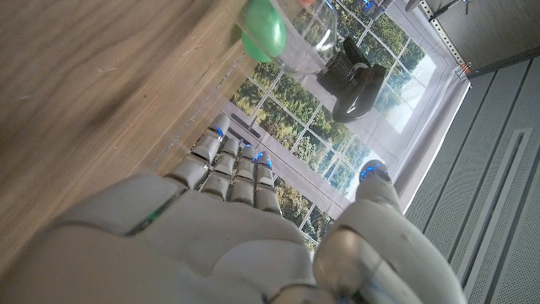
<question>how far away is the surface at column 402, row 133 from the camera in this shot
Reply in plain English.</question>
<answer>The photo places the surface at column 402, row 133 at a depth of 877mm.</answer>
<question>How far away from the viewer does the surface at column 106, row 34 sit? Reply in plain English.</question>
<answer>The scene depth at the surface at column 106, row 34 is 111mm.</answer>
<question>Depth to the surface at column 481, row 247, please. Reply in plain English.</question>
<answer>The surface at column 481, row 247 has a depth from the camera of 1104mm.</answer>
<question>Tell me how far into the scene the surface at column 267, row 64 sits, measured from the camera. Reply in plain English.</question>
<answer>The photo places the surface at column 267, row 64 at a depth of 718mm.</answer>
